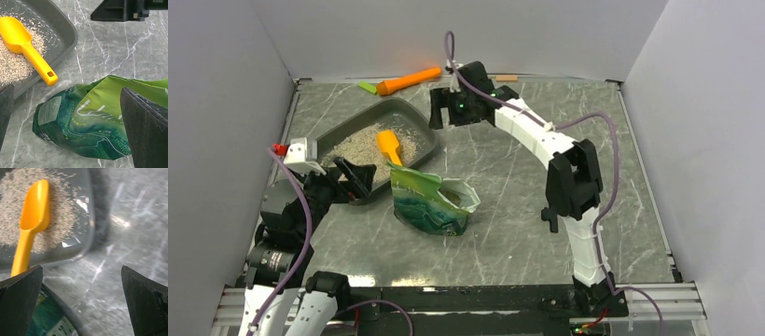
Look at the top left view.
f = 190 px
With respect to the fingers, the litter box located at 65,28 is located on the left.
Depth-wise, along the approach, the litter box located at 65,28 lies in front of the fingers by 316 millimeters.
